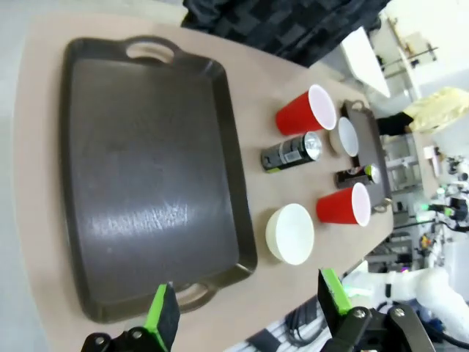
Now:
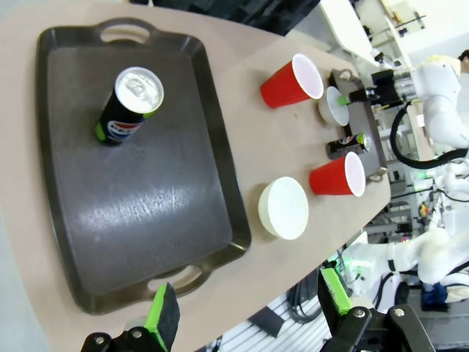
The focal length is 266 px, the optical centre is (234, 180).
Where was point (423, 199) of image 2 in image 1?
[425, 230]
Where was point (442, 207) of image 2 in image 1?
[443, 238]
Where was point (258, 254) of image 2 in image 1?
[262, 277]
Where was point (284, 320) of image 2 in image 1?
[281, 343]
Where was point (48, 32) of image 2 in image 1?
[76, 42]
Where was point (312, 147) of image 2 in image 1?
[321, 175]
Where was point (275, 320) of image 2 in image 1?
[272, 341]
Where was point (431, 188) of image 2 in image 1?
[434, 220]
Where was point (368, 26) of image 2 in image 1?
[381, 56]
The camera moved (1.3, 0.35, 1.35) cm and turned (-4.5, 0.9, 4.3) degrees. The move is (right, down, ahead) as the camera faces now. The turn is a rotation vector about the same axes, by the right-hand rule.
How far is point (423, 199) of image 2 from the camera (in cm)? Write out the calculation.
Match in image 1: (425, 230)
Lens distortion: too large to triangulate
Estimated depth ≈ 184.7 cm
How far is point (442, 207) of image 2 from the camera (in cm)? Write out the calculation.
Match in image 1: (443, 238)
Lens distortion: too large to triangulate
Estimated depth ≈ 201.8 cm
